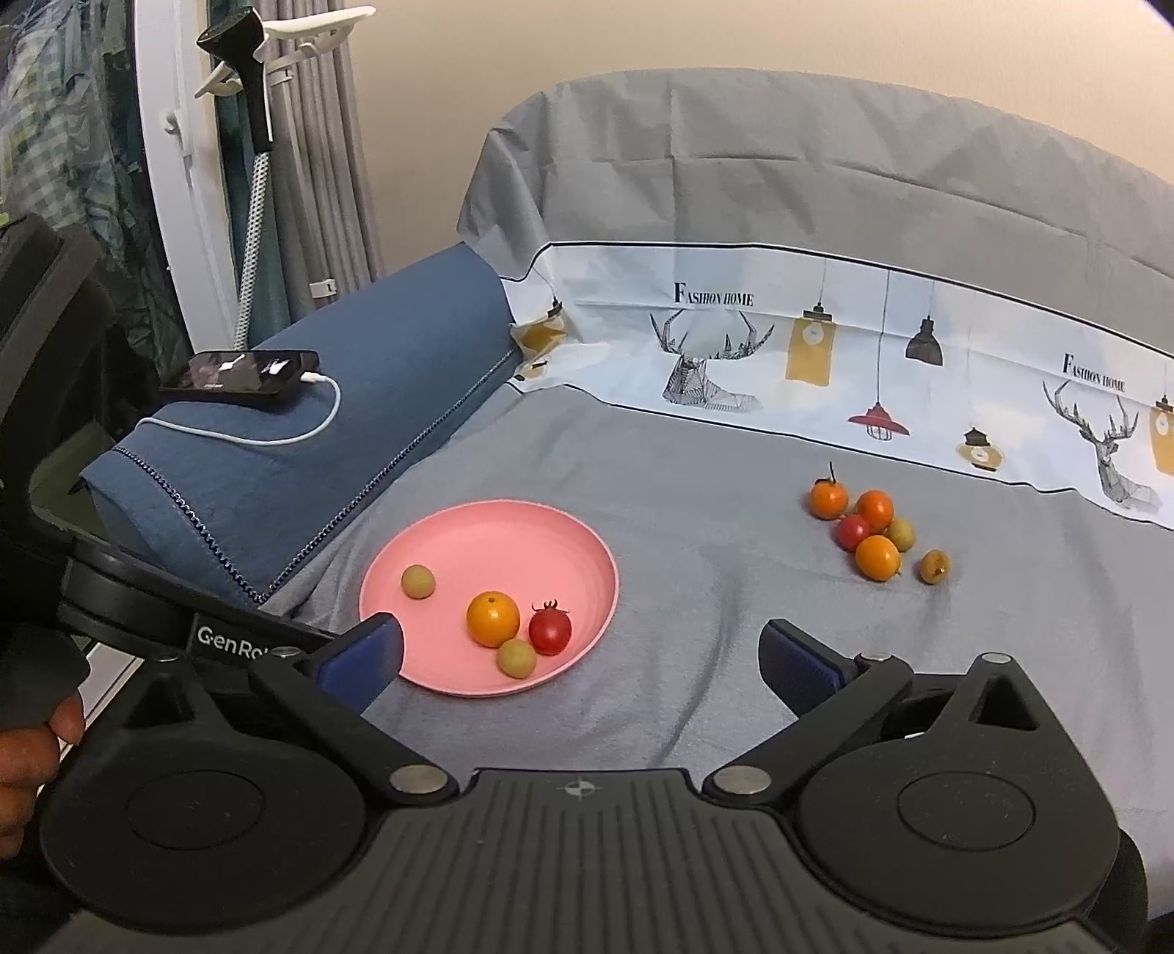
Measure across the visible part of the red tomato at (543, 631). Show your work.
Actual span ≈ 3.2 cm
Edges: (528, 636), (571, 622)
Span in the image = √((571 - 528)² + (636 - 622)²) = 45 px
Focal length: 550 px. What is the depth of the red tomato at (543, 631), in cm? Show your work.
Distance = focal length × actual span / span in the image = 550 × 3.2 / 45 = 39.1 cm
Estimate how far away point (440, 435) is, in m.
0.611
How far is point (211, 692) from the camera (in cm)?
7.0
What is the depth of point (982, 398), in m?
0.600
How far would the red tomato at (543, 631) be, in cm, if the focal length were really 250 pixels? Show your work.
Distance = focal length × actual span / span in the image = 250 × 3.2 / 45 = 17.8 cm
